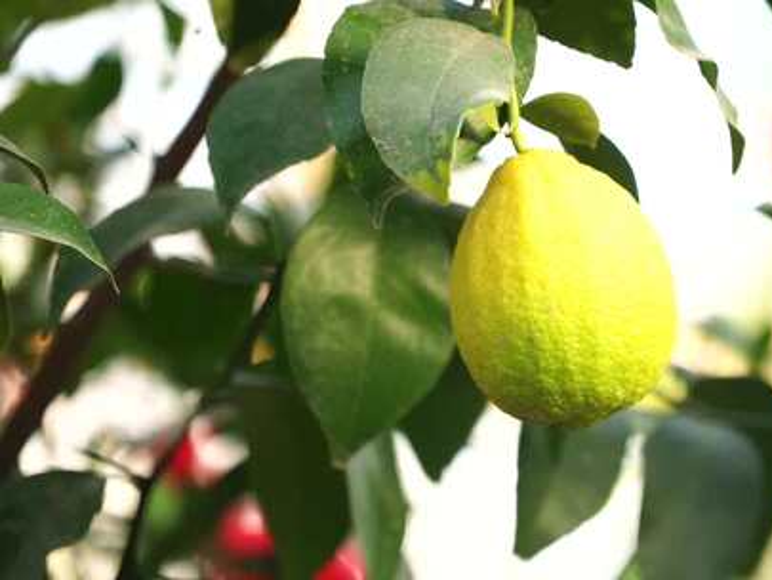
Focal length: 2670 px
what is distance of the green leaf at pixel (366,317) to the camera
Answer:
Close to 0.910 m.
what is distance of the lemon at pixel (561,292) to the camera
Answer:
Close to 0.780 m.
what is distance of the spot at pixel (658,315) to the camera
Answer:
Close to 0.800 m.
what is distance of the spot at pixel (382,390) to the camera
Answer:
Close to 0.898 m.
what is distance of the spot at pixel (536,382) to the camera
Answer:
Close to 0.781 m.
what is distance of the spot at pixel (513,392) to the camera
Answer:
Close to 0.781 m.
